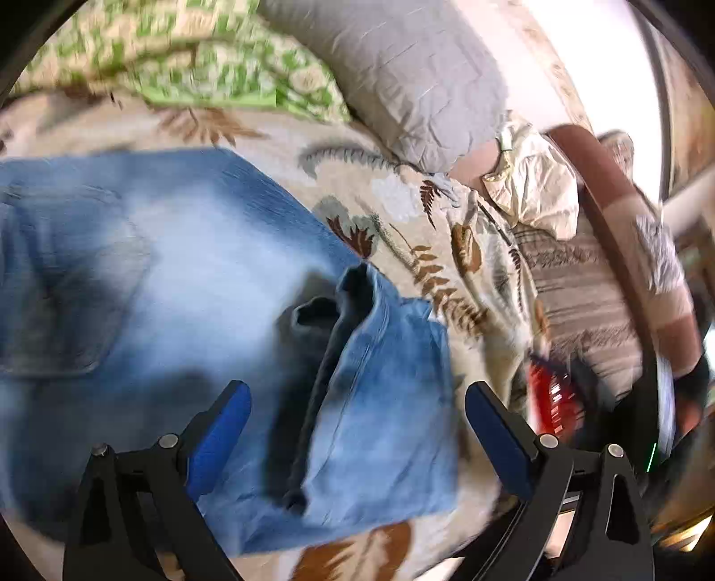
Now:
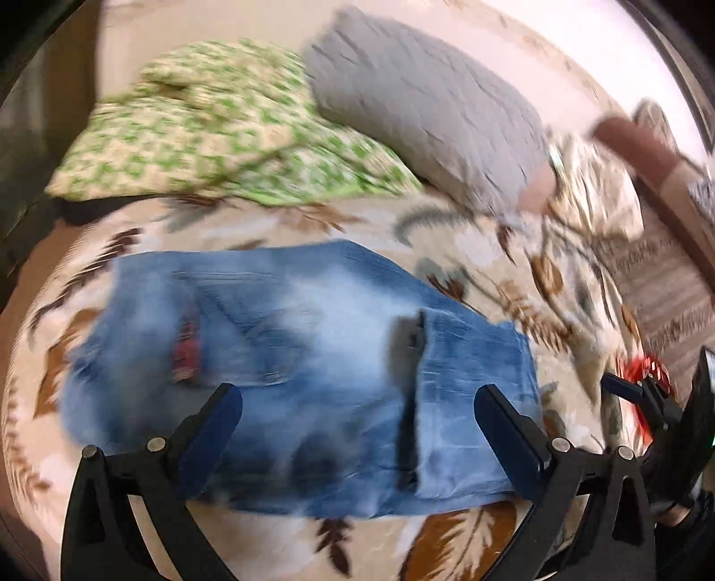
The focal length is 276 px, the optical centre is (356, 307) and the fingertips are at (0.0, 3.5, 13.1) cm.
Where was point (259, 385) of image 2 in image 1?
[64, 375]
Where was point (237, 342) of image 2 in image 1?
[40, 301]
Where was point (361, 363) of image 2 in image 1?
[215, 341]
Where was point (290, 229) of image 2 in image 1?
[170, 134]
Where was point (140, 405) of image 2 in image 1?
out of view
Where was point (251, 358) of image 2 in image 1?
[52, 329]
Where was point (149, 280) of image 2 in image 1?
out of view
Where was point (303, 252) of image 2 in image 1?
[165, 160]
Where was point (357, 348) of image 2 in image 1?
[211, 316]
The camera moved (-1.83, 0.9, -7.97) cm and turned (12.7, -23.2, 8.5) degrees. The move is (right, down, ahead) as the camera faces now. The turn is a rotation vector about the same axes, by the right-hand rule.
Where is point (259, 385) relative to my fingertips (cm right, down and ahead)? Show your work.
Match in image 1: (64, 375)
Lens distortion: too large to triangulate
Estimated depth ≈ 17.5 cm
Right of the camera ≈ -6.6 cm
Down from the camera ≈ 5.3 cm
Offset = (right, down, depth) - fingertips = (-6.6, 5.3, 17.5) - (0.0, 3.5, 13.1) = (-6.6, 1.8, 4.4) cm
Between the fingers? no
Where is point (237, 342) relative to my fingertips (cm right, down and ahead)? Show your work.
Match in image 1: (40, 301)
Lens distortion: too large to triangulate
Estimated depth ≈ 18.4 cm
Right of the camera ≈ -8.5 cm
Down from the camera ≈ 2.5 cm
Offset = (right, down, depth) - fingertips = (-8.5, 2.5, 18.4) - (0.0, 3.5, 13.1) = (-8.5, -1.0, 5.3) cm
Between the fingers? no
